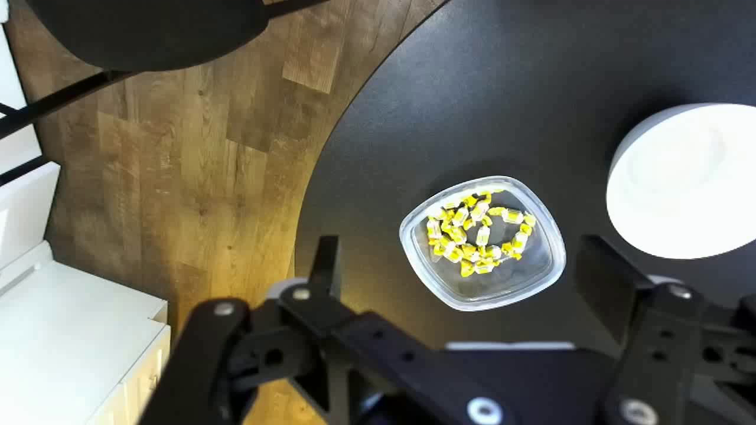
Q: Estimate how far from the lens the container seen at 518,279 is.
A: 56.7 centimetres.
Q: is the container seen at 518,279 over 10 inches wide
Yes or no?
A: No.
